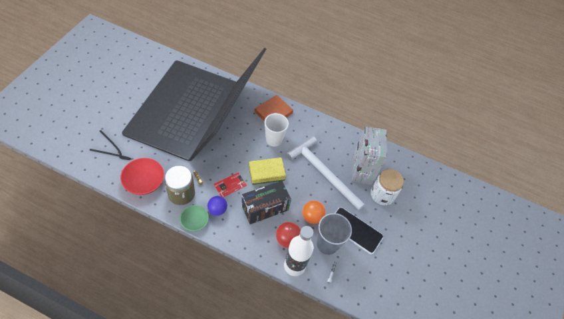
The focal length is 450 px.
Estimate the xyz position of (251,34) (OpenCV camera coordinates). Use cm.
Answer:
(-18.5, -74.7, 268.0)

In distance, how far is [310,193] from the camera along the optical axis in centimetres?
136.2

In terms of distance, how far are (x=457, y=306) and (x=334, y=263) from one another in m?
0.35

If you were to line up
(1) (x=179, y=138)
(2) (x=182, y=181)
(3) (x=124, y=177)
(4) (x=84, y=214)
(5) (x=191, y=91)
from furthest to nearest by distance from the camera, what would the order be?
(4) (x=84, y=214) > (5) (x=191, y=91) > (1) (x=179, y=138) > (3) (x=124, y=177) > (2) (x=182, y=181)

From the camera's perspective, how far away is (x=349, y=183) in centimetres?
139.4

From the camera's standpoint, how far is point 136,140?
1.40m

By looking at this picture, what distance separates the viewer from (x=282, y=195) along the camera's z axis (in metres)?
1.26

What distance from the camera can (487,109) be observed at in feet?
8.34

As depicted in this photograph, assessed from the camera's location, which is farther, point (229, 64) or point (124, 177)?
point (229, 64)

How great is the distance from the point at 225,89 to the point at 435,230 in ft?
2.69

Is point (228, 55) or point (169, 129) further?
point (228, 55)

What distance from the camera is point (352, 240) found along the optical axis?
4.209ft

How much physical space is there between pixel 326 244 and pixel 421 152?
132.4 centimetres

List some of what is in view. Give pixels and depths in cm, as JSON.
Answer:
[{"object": "bottle", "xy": [299, 252], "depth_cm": 109.1}, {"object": "phone", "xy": [362, 232], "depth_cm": 129.8}, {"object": "cup", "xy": [332, 232], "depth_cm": 127.7}, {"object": "bowl", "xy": [193, 218], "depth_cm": 127.5}]

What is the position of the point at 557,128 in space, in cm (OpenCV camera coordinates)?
(155.1, -17.4, 251.7)

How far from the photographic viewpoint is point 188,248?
193.0 cm

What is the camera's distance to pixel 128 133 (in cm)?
139.8

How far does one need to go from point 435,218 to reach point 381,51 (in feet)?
5.25
